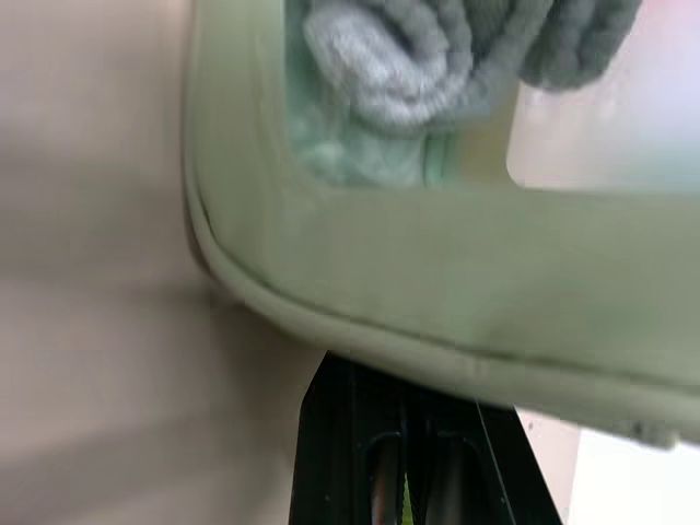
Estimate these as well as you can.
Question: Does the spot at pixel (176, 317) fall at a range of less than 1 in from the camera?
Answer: No.

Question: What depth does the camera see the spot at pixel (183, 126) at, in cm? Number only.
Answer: 7.4

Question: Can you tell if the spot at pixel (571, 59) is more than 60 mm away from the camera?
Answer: Yes.

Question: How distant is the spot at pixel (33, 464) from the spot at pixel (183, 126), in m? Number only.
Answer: 0.060

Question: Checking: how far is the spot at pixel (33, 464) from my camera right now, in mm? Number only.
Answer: 68

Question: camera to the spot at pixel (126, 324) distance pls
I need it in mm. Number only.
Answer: 74

